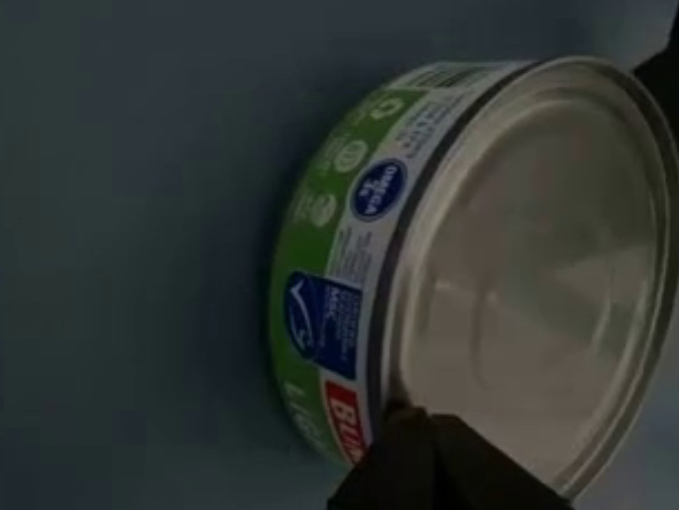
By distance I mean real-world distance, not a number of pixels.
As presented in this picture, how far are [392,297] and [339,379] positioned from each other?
0.018 m

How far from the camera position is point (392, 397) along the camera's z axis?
4.54 inches

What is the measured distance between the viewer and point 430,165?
115 mm

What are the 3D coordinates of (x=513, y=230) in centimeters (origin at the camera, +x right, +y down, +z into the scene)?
(3.3, -0.4, 13.5)

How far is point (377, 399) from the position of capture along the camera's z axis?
114 mm

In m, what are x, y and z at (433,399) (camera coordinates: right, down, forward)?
(0.017, 0.026, 0.127)

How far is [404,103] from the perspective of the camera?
0.424 feet

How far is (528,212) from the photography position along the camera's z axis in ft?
0.449

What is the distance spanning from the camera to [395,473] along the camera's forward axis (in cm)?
7.9

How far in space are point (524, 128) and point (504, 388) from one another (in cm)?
5.0

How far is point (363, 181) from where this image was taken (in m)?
0.122

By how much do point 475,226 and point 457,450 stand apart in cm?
5.4

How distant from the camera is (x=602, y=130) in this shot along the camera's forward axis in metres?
0.141

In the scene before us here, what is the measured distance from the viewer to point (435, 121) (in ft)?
0.397

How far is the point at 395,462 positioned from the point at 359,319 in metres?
0.036

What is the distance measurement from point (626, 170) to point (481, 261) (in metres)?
0.042

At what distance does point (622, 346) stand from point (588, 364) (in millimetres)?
11

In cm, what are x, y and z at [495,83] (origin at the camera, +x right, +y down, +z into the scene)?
(2.6, -2.8, 12.2)
